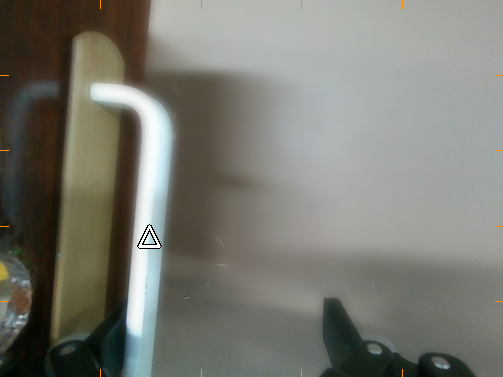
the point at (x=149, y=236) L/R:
left
